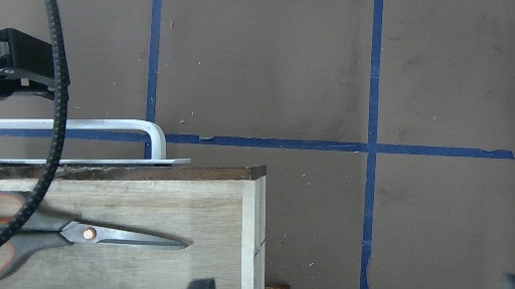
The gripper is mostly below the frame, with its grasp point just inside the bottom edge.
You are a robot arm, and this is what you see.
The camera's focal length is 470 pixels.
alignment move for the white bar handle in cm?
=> left by 17.5 / up by 1.0
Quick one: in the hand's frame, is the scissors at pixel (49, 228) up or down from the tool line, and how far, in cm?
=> down by 5.0
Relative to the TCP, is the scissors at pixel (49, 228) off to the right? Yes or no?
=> no
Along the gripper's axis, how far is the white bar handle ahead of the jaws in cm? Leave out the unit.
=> 29.5
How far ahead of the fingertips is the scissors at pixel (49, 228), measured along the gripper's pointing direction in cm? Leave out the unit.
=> 20.3
